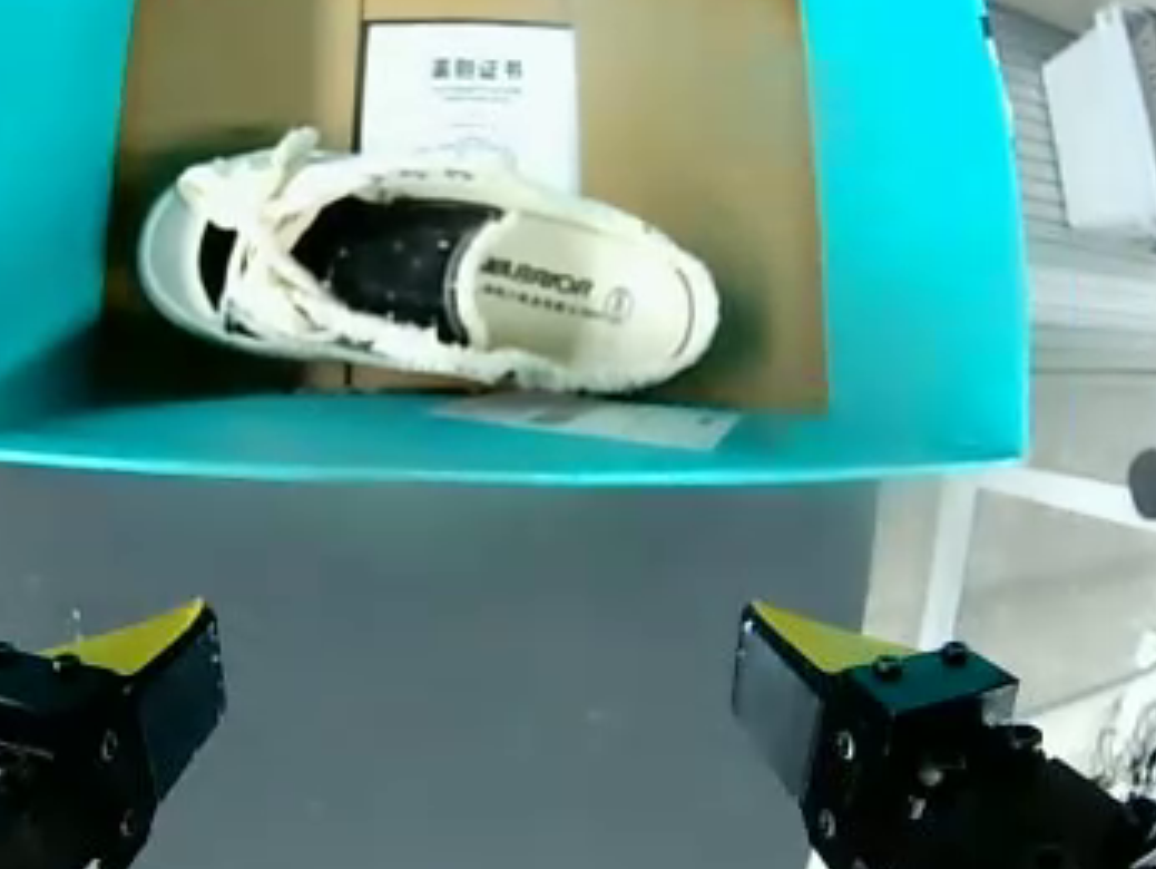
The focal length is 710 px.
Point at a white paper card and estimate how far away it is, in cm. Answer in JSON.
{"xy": [469, 95], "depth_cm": 34.4}
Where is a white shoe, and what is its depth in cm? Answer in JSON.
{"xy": [469, 272], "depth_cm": 25.6}
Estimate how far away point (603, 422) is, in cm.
25.7
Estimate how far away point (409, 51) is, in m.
0.344
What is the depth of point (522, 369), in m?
0.264
